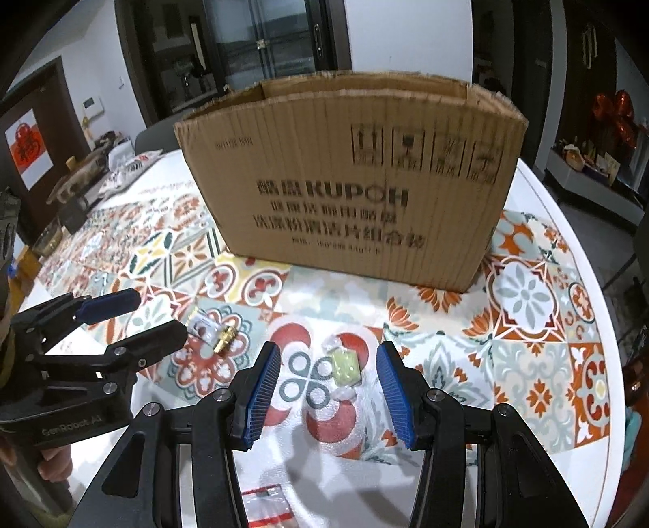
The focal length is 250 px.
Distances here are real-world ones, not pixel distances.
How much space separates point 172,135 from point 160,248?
0.694 m

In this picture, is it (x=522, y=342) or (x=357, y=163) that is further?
(x=522, y=342)

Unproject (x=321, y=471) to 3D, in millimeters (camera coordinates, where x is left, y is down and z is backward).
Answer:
(5, 121, -125)

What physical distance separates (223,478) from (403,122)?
0.501ft

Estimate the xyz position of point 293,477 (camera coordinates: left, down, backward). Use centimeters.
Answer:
(2.2, 12.7, -12.3)

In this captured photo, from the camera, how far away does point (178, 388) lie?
0.546ft

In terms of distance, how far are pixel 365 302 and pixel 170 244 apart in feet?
0.880

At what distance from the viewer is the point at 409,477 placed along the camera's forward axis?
0.375 ft

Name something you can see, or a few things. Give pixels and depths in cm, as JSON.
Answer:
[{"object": "brown cardboard box", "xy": [357, 183], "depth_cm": 14.0}, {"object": "pale green wrapped candy", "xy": [345, 366], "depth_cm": 16.8}]

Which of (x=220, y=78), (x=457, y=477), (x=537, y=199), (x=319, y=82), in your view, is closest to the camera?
(x=457, y=477)

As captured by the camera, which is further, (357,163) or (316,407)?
(316,407)

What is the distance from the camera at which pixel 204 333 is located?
187 mm

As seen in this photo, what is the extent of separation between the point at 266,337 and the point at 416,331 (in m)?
0.116

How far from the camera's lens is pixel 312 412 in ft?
0.496

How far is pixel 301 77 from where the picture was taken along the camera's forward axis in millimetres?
201

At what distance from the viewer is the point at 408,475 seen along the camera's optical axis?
115 millimetres

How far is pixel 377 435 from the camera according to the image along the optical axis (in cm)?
13.6

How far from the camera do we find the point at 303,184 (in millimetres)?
152
